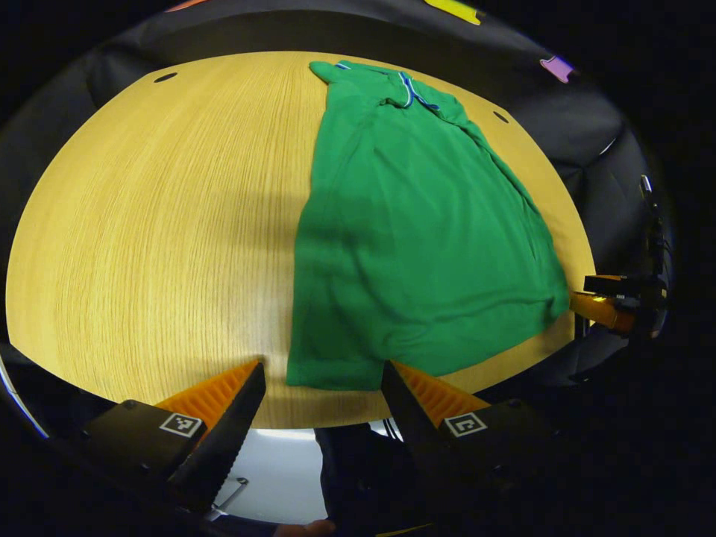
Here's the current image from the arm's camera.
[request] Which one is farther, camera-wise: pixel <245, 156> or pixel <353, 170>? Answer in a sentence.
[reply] Pixel <353, 170> is the more distant one.
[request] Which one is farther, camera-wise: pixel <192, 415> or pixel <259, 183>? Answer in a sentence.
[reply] Pixel <259, 183> is the more distant one.
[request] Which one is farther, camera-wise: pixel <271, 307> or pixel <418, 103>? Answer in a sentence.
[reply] Pixel <418, 103> is the more distant one.
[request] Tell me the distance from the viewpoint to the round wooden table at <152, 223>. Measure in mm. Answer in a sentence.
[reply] It's about 119 mm away.
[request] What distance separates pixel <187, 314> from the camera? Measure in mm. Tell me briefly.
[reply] Roughly 118 mm from the viewpoint.
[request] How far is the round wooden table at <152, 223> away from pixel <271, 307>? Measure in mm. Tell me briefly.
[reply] Somewhere around 113 mm.
